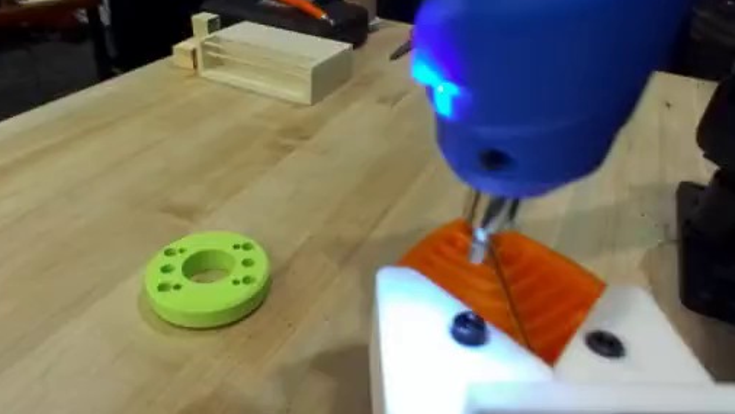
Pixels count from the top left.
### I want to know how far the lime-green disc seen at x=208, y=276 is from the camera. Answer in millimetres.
399 mm

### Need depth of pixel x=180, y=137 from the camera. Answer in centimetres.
58.4 cm

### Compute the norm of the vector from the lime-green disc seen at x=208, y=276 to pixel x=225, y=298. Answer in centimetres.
4.8 cm

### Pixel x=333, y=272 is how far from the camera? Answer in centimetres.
41.9 cm

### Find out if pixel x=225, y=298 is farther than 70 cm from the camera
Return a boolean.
False

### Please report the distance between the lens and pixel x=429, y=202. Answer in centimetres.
51.1 cm

